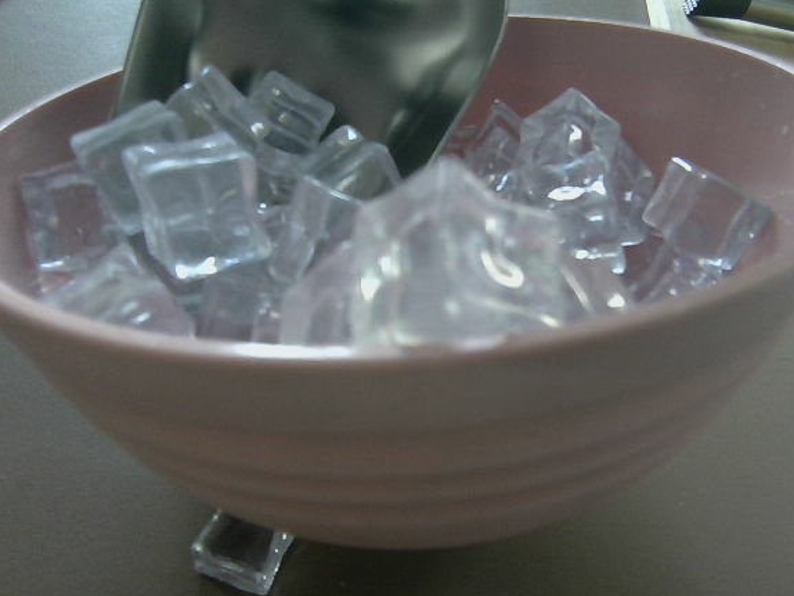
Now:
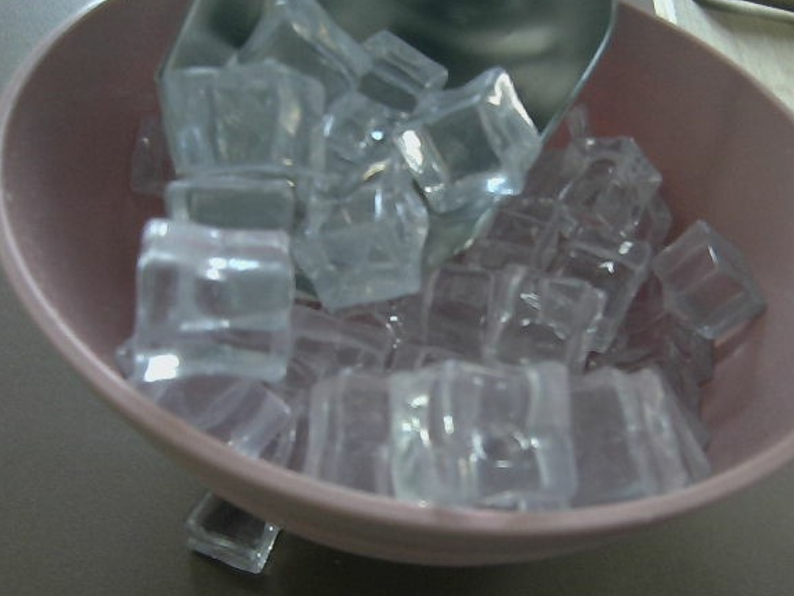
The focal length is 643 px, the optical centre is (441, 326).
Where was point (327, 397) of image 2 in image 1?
moved
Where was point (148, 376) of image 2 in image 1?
moved
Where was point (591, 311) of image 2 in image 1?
moved
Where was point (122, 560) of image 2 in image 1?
[130, 584]
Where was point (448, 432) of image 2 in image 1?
moved
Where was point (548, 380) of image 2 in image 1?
moved
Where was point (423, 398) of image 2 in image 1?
moved
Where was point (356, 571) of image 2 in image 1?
[361, 593]
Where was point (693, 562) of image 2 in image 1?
[696, 580]
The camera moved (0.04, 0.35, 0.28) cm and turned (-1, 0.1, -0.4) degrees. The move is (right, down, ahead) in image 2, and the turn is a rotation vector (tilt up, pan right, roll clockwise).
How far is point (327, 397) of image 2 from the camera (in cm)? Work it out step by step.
Same point in image 1: it moved, so can't triangulate
Depth by eye ≈ 12.6 cm
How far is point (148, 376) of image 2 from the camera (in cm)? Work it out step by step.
Same point in image 1: it moved, so can't triangulate
Depth by eye ≈ 11.4 cm
